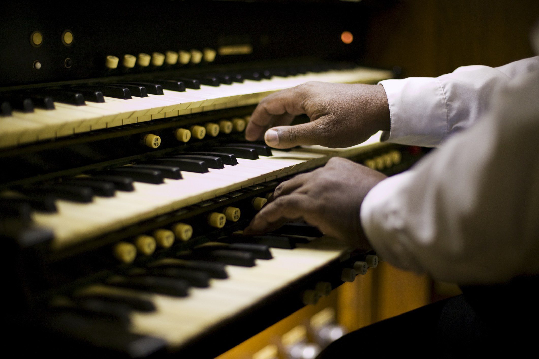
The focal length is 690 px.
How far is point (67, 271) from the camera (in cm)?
65.1
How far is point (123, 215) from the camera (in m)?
0.64
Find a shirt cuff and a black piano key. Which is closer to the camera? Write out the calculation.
Shirt cuff: pixel (416, 111), depth ≈ 90.7 cm
Black piano key: pixel (152, 285), depth ≈ 65.3 cm
Depths: 65.3 < 90.7
Closer: black piano key
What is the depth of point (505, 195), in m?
0.60
